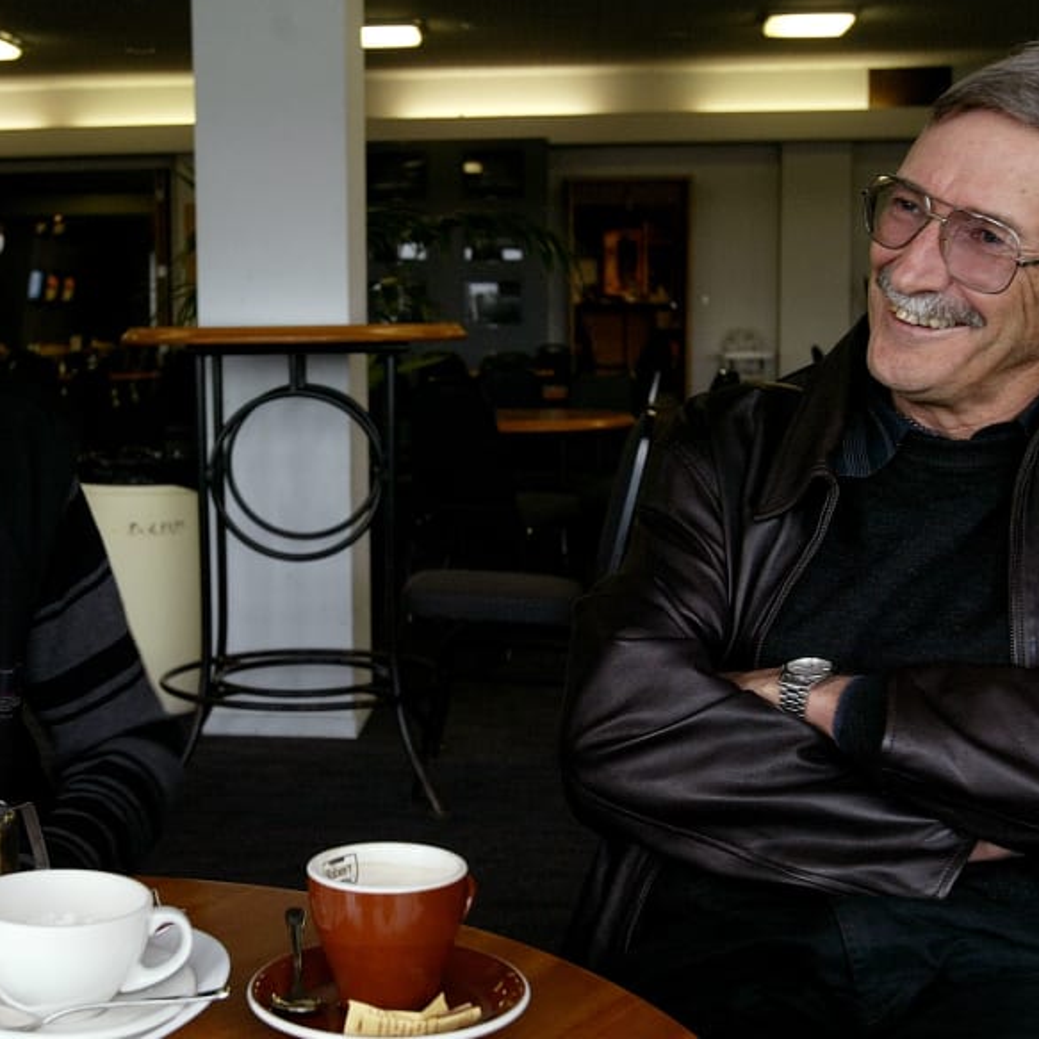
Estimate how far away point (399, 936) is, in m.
0.962
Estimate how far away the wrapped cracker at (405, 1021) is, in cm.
95.5
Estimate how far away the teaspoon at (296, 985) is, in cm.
99.6
